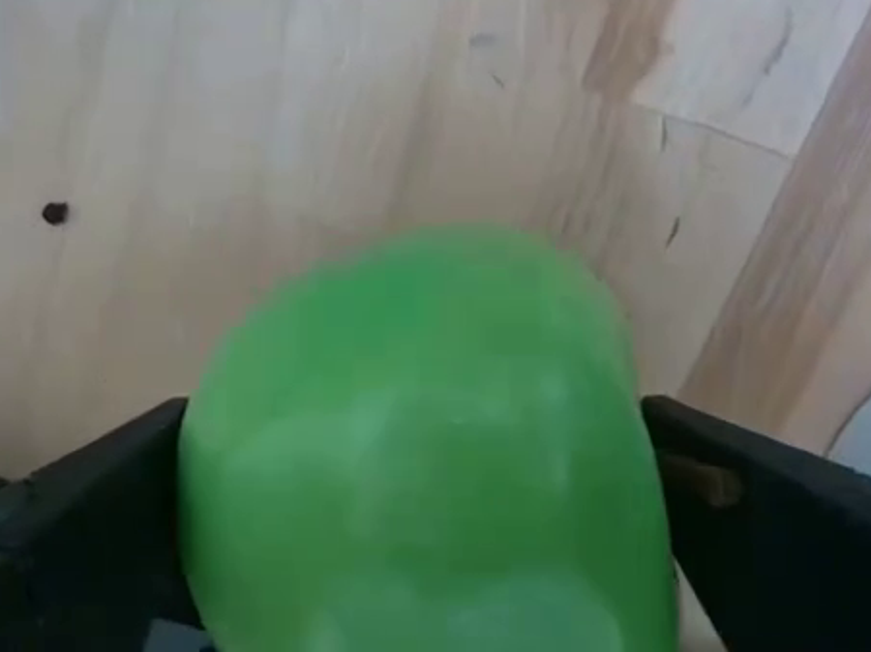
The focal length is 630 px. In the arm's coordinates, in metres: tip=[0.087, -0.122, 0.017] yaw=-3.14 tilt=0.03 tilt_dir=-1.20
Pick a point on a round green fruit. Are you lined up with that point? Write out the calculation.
Round green fruit: pixel (424, 447)
Going straight down, the gripper lands at: (417, 419)
Gap right in the image ≈ -0.003 m
Gap up in the image ≈ 0.018 m, ignoring height (the point only appears below the landing spot because of the viewpoint)
Image right, in the arm's axes = (cos(yaw), sin(yaw)) = (cos(-3.14), sin(-3.14)) = (-1.000, -0.002)
Image up, in the arm's axes = (-sin(yaw), cos(yaw)) = (0.002, -1.000)
Move = gap right * image right + gap up * image up = -0.003 * (-1.000, -0.002) + 0.018 * (0.002, -1.000) = (0.003, -0.018) m
Target = tip + move = (0.087, -0.122) + (0.003, -0.018) = (0.090, -0.140) m
Distance to move = sqrt(0.003^2 + (-0.018)^2) = 0.018 m
Lined up (within 0.02 m)? 0.018 < 0.02, so yes
